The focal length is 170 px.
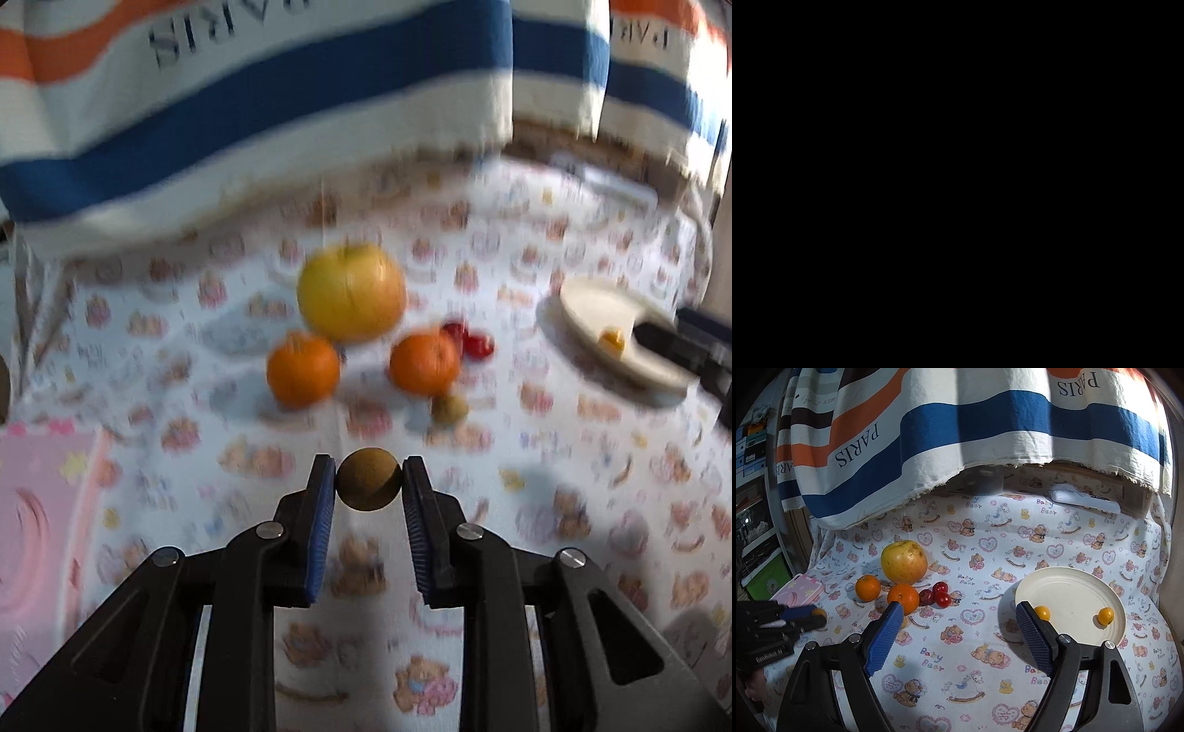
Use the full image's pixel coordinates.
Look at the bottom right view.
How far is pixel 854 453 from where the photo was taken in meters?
0.252

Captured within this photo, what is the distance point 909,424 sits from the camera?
160mm

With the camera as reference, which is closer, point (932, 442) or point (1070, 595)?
point (932, 442)

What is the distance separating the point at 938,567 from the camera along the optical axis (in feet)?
1.171

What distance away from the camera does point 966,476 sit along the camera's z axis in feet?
0.958

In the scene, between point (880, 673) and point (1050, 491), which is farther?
point (1050, 491)

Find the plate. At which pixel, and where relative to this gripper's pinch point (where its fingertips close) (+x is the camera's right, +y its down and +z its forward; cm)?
(1085, 581), offset (23.6, 0.9, 13.0)

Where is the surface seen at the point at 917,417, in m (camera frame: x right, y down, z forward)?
(-0.052, -0.170, 0.153)

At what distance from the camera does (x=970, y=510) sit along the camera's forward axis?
0.967ft

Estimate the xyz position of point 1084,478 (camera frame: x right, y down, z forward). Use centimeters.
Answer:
(30.4, -19.1, 30.4)

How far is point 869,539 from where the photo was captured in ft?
1.288

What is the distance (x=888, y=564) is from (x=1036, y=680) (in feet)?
0.933

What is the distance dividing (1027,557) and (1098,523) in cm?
15.9

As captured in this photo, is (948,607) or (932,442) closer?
(932,442)

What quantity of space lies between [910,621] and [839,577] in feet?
0.905

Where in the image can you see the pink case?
(802,589)

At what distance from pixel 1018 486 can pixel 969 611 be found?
0.273 metres

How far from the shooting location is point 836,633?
0.207 meters

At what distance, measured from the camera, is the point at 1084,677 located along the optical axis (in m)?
0.127
